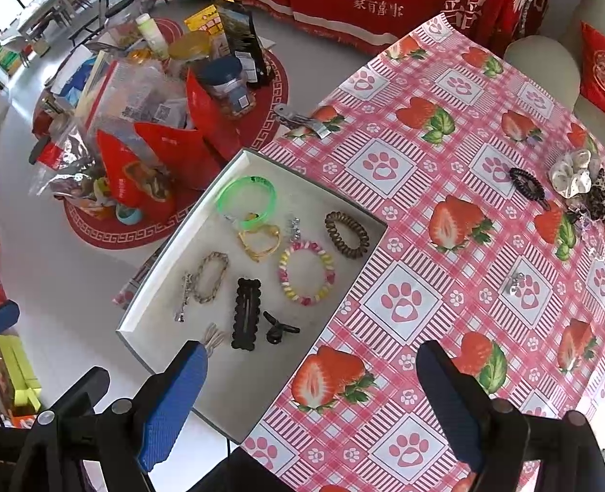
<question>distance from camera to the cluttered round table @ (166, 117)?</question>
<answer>57 centimeters</answer>
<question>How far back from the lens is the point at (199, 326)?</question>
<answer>33 centimeters</answer>
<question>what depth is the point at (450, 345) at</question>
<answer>30 centimeters</answer>
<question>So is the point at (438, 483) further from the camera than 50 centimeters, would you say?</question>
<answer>No</answer>
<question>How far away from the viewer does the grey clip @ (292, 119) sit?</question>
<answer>43 centimeters</answer>
